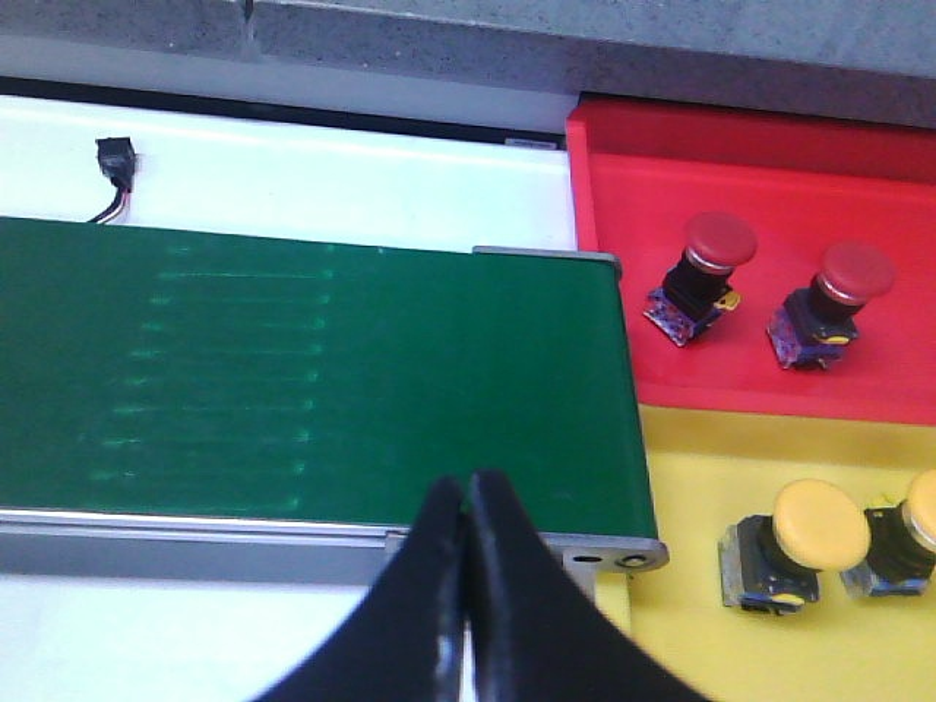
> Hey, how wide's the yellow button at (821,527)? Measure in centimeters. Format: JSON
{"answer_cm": 3.6}
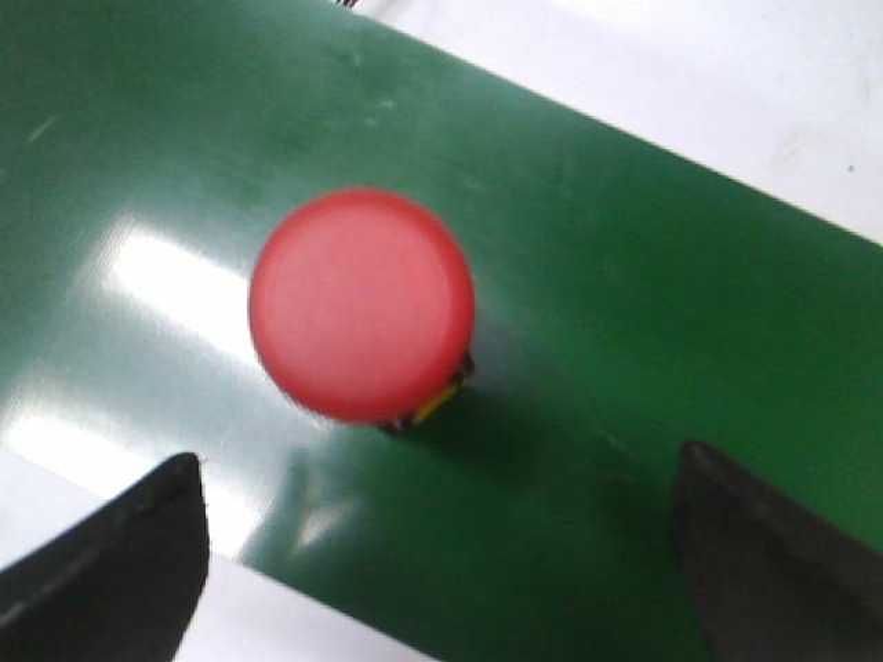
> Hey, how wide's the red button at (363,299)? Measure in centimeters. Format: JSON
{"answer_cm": 2.8}
